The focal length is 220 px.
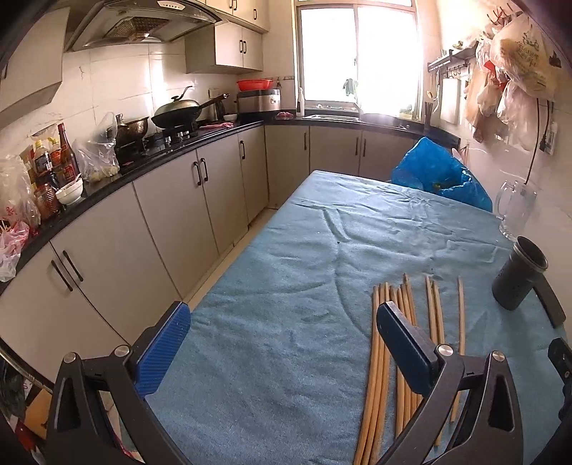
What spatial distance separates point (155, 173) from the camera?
761 mm

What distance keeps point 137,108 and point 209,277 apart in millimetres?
1201

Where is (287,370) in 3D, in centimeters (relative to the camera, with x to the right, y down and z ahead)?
(0.4, 13.3, 19.6)

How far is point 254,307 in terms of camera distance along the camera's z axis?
262mm

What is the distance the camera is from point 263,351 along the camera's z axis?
21.4cm

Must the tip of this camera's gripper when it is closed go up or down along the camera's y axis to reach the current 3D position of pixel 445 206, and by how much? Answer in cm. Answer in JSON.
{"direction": "up", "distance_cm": 12.6}

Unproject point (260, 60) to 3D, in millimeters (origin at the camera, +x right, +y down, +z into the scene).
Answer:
(-229, -1711, 1575)

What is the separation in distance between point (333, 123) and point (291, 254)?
132.9 centimetres

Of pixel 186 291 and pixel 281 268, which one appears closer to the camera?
pixel 281 268

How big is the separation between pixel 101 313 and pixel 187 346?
71.9 cm

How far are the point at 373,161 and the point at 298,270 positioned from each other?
136.1 centimetres

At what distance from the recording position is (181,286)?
1052 millimetres

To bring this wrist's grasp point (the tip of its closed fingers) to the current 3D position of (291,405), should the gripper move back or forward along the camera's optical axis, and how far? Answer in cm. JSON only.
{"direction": "forward", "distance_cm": 3.4}

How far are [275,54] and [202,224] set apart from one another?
1772 millimetres

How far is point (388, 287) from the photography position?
0.904 feet

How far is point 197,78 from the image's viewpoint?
4.415ft

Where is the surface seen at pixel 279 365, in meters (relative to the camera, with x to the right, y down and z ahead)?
(-0.004, 0.129, 0.200)

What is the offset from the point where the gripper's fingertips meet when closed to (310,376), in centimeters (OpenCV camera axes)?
(2.7, 10.3, 5.8)

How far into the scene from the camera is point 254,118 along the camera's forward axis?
1.498 meters

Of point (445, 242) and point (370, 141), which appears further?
point (370, 141)

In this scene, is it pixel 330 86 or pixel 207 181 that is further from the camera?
pixel 330 86

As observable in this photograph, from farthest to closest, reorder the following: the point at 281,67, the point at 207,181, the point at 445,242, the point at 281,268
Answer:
1. the point at 281,67
2. the point at 207,181
3. the point at 445,242
4. the point at 281,268

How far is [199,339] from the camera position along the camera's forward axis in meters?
0.221

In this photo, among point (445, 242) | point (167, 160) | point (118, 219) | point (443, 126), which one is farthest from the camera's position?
point (443, 126)

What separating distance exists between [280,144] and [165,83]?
1.015 meters

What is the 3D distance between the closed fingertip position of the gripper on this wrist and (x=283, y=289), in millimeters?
158

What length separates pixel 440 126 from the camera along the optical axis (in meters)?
1.335
